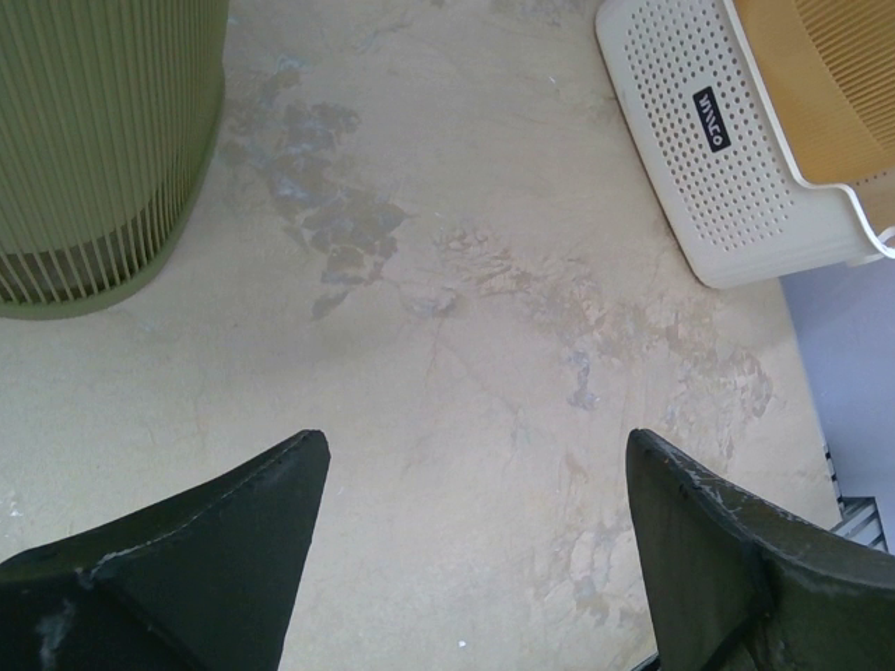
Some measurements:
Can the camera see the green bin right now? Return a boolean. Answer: true
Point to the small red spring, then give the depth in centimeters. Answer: I don't see a small red spring.
